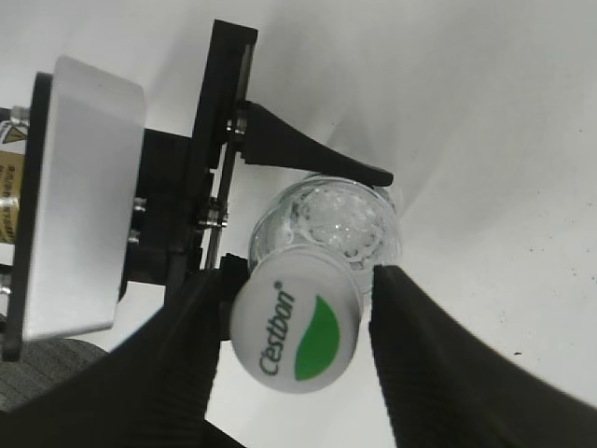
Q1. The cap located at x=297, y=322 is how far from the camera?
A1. Estimated at 10.9 centimetres.

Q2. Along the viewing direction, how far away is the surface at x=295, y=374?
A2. 11.0 centimetres.

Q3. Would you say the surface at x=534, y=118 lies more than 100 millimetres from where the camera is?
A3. Yes.

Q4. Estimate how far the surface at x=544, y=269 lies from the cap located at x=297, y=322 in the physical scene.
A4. approx 21.4 centimetres

